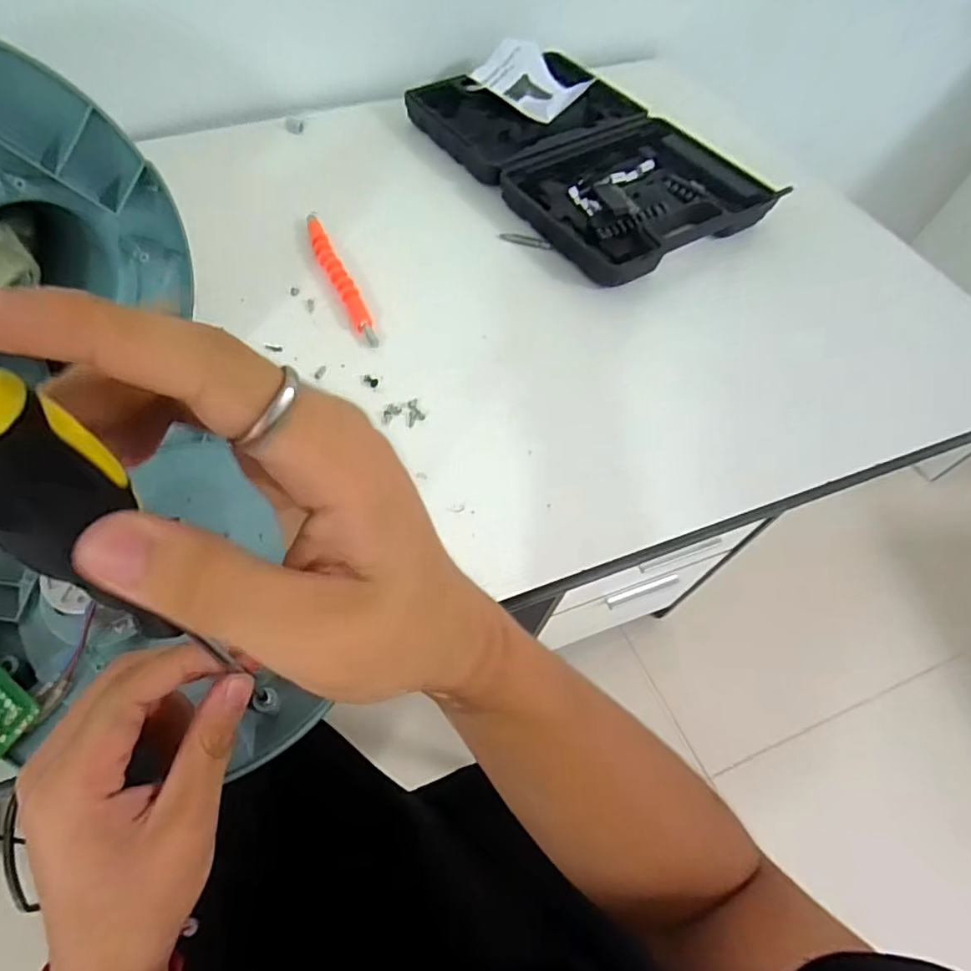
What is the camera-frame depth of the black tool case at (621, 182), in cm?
58.1
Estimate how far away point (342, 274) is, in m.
0.494
